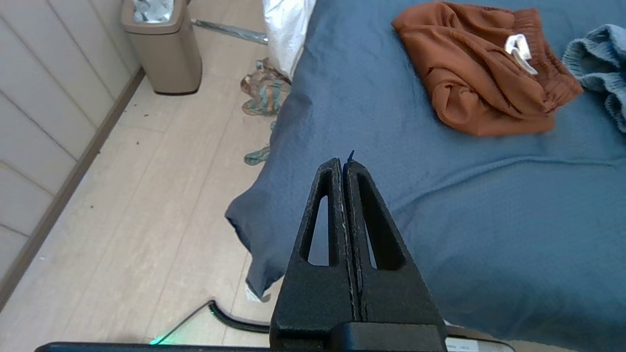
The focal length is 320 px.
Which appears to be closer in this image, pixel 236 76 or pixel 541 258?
pixel 541 258

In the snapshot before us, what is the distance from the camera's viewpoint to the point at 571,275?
35.1 cm

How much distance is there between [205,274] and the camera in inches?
33.98

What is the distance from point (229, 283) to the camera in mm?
869

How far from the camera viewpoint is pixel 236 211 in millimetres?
482

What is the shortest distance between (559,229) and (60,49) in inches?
34.94

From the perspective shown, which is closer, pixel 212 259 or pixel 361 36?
pixel 361 36

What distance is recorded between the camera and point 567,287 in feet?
1.15

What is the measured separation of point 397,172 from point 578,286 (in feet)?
0.77

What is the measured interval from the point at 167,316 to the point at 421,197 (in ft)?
2.42

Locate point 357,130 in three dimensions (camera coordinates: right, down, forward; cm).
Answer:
(5.6, -6.2, 40.1)

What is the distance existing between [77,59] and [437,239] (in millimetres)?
792

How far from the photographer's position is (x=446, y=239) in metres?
0.36

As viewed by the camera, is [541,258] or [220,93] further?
[220,93]

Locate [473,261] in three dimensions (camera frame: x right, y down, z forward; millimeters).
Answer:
(182, 93, 359)

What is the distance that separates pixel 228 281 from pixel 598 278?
775mm

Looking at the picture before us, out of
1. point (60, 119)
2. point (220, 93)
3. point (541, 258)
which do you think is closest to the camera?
point (541, 258)

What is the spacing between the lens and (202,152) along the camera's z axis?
39.31 inches

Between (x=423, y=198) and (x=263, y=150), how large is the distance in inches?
29.48

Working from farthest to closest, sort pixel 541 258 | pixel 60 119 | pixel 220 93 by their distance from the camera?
pixel 220 93, pixel 60 119, pixel 541 258

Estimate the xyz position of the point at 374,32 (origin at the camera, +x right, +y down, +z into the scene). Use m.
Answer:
(0.091, -0.218, 0.466)

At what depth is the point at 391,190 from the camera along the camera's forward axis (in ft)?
1.22

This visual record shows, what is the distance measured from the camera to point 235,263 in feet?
2.92
